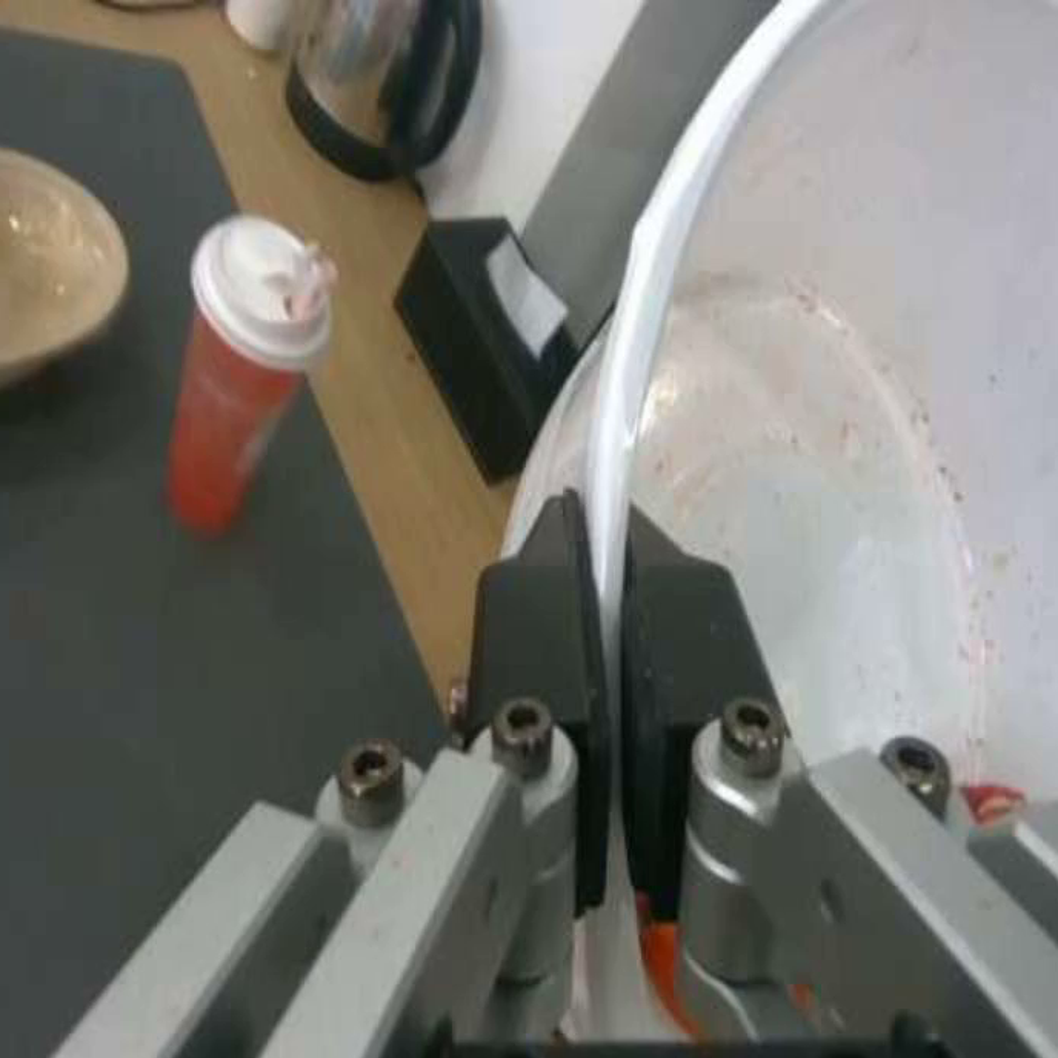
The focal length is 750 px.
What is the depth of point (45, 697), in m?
0.489
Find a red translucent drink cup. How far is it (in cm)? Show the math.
Position in the image: (262, 312)
Endpoints: (184, 369), (301, 384)
Apparent size = sqrt((301 - 184)^2 + (384 - 369)^2) = 118 px
Actual size: about 7.6 cm
Depth = focal length * actual size / apparent size = 750 * 7.6 / 118 = 48.3 cm
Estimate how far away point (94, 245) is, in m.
0.574
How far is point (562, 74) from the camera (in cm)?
78.3
